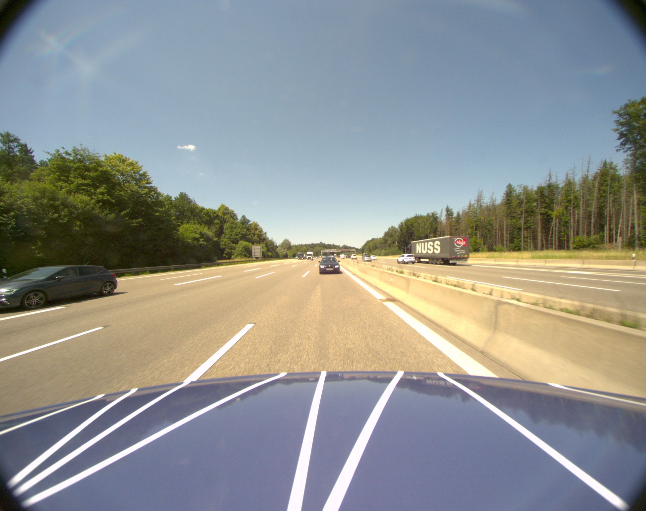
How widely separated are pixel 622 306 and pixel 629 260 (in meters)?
26.1

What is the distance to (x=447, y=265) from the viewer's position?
30715 millimetres

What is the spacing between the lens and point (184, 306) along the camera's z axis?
322 inches

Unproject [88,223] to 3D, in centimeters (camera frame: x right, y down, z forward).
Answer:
(-2289, -335, 2205)

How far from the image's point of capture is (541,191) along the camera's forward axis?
6718 cm

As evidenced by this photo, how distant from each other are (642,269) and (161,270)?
1839 inches

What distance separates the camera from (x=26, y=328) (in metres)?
5.97

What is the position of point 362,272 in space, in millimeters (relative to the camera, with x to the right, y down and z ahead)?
(2601, 976, 15399)

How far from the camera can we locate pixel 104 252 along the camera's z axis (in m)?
25.2

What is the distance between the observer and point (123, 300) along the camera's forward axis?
9.85m

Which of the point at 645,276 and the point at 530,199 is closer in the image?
the point at 645,276

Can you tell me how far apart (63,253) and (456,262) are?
43480mm

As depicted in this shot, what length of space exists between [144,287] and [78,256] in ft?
50.1

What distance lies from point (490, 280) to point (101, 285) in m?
20.5

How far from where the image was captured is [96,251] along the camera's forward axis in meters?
24.5

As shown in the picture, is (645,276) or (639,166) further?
(639,166)

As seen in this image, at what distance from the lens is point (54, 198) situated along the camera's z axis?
812 inches

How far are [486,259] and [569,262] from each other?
11.4 m

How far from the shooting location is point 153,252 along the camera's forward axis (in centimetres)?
3170

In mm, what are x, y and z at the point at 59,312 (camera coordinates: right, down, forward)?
(-9117, 1861, 7822)

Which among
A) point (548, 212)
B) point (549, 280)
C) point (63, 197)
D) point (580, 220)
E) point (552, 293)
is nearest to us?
point (552, 293)

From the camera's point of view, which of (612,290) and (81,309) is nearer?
(81,309)

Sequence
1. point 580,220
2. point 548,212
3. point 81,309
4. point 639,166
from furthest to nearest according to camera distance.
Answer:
point 548,212 > point 580,220 > point 639,166 > point 81,309
